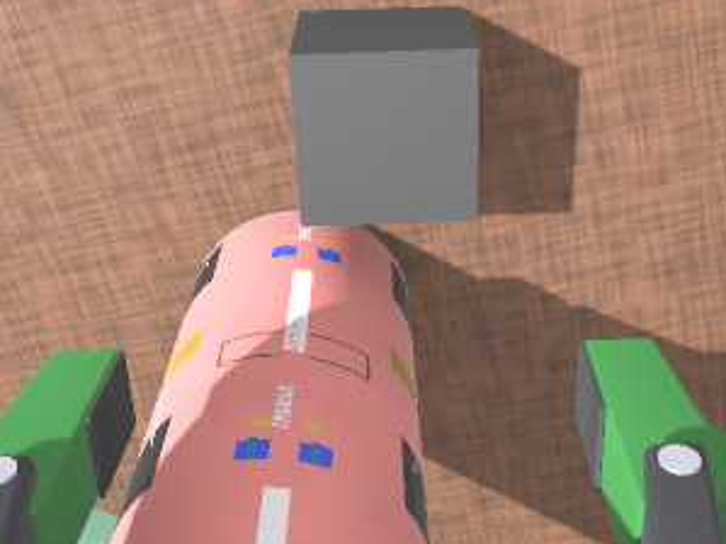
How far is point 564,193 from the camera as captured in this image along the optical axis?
0.742ft

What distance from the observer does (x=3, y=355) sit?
24.8 centimetres

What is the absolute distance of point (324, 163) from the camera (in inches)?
7.26

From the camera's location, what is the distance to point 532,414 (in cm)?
25.8

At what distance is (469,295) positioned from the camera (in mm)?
240

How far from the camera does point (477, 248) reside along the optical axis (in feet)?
0.766

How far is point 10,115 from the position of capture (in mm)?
217
